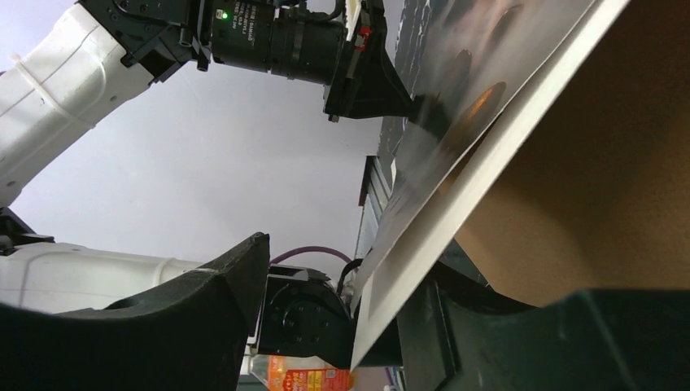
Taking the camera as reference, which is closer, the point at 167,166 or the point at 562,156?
the point at 562,156

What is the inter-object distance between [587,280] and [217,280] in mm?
144

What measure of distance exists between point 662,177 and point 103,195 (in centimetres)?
65.6

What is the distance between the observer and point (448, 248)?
277 mm

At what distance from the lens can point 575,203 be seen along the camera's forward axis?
0.502 feet

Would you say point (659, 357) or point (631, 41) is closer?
point (659, 357)

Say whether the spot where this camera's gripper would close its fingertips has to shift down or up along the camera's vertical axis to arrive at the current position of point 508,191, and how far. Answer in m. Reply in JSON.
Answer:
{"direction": "up", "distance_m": 0.022}

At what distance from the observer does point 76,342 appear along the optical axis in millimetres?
45

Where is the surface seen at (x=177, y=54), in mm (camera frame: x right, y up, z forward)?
(-143, 123, 298)

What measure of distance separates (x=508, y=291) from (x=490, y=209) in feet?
0.166

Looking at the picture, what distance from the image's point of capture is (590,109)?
148 millimetres

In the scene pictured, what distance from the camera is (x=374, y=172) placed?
1.816 ft

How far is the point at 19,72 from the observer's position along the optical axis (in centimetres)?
26.0

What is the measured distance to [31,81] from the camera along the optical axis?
0.858ft

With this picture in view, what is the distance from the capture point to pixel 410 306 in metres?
0.100

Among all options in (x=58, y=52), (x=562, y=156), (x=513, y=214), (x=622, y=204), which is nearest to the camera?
(x=622, y=204)

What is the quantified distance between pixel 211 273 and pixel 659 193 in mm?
146

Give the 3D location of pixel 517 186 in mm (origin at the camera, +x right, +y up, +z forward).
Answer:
(95, 7, 194)

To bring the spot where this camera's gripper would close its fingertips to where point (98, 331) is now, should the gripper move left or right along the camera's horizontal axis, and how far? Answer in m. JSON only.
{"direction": "left", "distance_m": 0.024}

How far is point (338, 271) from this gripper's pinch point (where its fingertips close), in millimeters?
548

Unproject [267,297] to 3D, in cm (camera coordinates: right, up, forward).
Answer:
(-6.2, -7.8, 28.1)

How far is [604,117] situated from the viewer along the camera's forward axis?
14.1 cm

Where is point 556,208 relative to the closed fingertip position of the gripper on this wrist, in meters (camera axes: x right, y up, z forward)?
(0.107, 0.013, 0.015)

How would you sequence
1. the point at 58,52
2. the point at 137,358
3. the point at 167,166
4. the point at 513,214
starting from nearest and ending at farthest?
the point at 137,358 < the point at 513,214 < the point at 58,52 < the point at 167,166

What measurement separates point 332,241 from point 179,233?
26.6 cm

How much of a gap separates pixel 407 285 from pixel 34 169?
33.2 cm

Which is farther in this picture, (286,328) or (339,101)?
(339,101)
